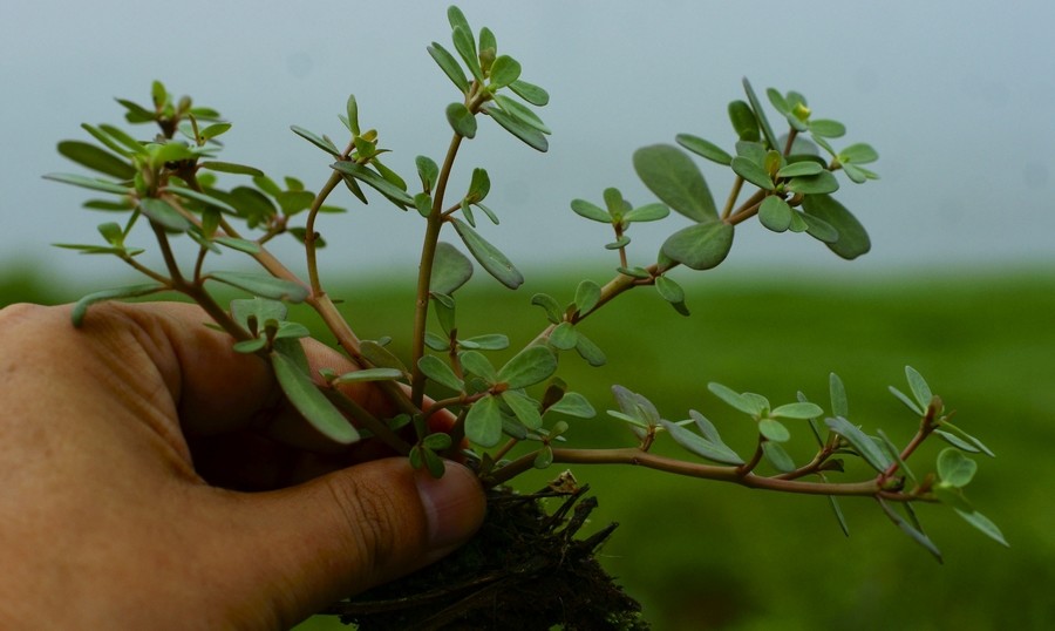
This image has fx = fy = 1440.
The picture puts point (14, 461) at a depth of 29 centimetres.
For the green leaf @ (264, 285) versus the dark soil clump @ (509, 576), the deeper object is the dark soil clump.
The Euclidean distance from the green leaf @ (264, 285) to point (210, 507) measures 5 centimetres.
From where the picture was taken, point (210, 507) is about 30 centimetres away.
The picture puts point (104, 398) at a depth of 30 centimetres.
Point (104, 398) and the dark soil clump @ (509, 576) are 10 centimetres apart.
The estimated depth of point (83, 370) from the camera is 30 centimetres.
